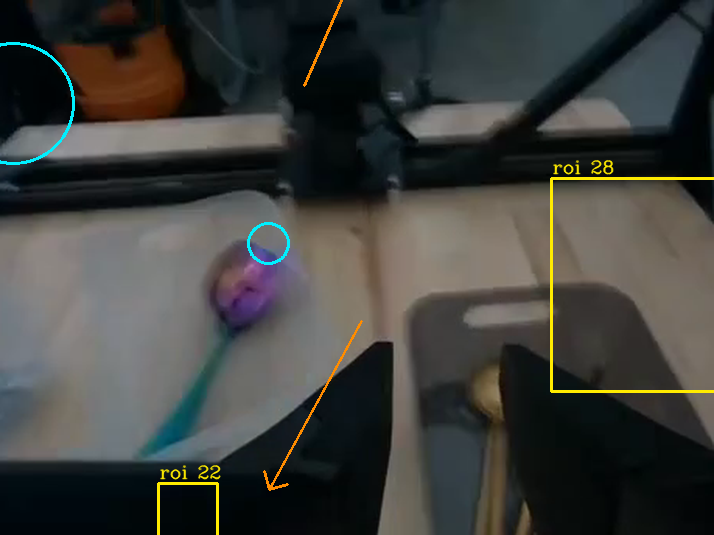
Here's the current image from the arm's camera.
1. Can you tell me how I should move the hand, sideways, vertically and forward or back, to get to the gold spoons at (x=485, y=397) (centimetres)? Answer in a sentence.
Seen from the gripper's frame, the fingertips reach the gold spoons at (x=485, y=397) by moving 4.0 cm to the right, 12.8 cm down and 19.2 cm forward.
